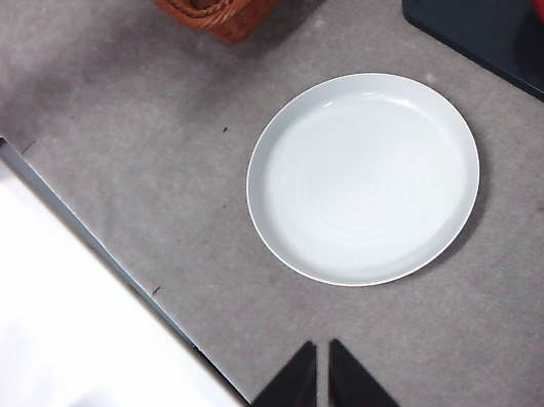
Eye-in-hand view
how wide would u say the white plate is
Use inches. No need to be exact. 7
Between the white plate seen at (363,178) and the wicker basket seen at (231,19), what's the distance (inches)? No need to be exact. 7
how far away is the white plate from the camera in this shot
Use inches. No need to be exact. 15
